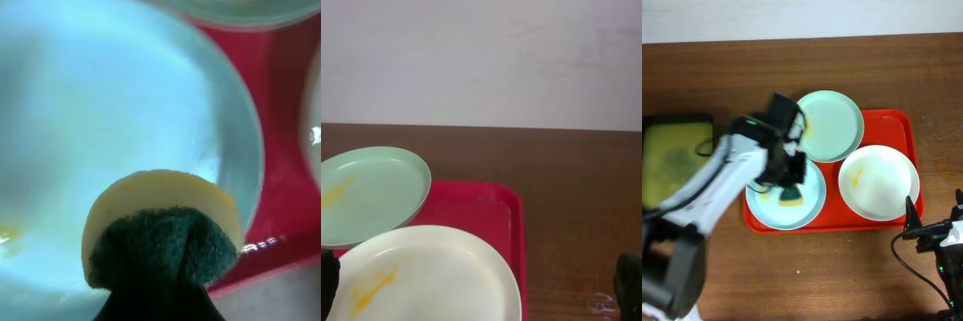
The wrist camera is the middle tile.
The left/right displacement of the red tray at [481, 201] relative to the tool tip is 0.008 m right.
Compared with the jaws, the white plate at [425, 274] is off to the left.
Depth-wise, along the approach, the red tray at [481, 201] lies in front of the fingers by 0.271 m.
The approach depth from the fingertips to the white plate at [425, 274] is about 0.145 m.
